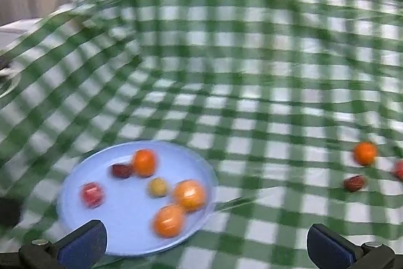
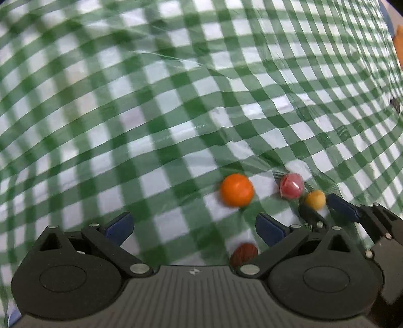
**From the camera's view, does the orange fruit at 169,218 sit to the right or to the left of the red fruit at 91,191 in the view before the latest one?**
right

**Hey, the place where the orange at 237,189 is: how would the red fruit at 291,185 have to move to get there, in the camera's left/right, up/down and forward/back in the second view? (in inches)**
left 2.7, down 0.1, back 0.2

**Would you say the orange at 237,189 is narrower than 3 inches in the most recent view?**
yes

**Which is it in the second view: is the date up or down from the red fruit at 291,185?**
down

